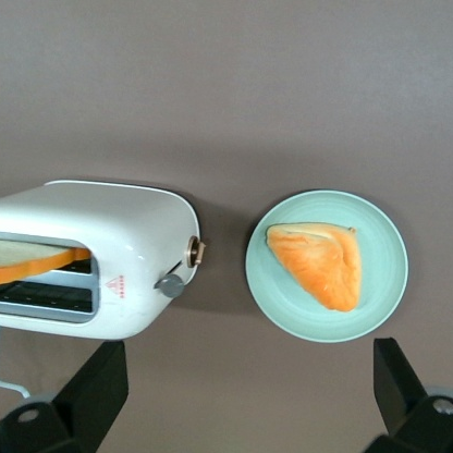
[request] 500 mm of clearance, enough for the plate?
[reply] yep
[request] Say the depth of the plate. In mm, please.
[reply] approx. 549 mm
